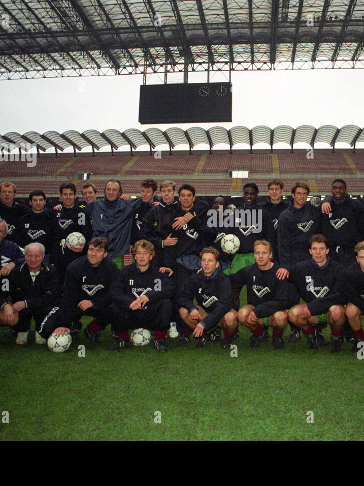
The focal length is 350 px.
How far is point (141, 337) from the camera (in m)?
4.844
